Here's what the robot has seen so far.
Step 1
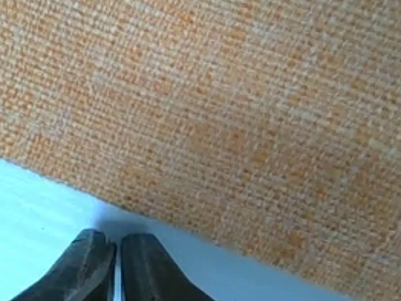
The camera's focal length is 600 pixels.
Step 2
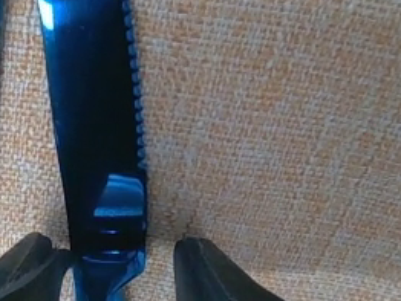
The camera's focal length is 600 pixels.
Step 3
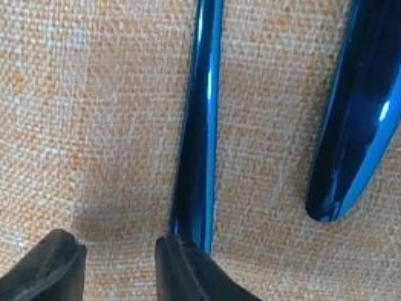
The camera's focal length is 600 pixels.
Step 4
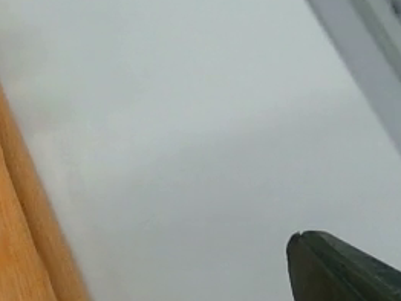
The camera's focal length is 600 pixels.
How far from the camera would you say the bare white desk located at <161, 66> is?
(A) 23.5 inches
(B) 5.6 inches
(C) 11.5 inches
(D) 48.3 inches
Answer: C
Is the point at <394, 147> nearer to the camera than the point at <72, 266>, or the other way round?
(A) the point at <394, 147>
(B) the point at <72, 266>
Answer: B
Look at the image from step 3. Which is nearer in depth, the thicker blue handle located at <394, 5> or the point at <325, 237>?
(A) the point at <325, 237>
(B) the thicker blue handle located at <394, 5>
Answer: B
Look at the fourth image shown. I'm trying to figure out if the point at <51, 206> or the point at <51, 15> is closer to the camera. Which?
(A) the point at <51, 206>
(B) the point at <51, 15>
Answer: A
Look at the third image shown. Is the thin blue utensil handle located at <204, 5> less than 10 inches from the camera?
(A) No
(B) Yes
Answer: B
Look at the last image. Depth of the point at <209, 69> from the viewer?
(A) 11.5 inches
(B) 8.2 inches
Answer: A
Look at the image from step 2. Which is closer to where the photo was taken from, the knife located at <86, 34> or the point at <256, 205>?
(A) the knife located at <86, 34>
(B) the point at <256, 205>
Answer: A
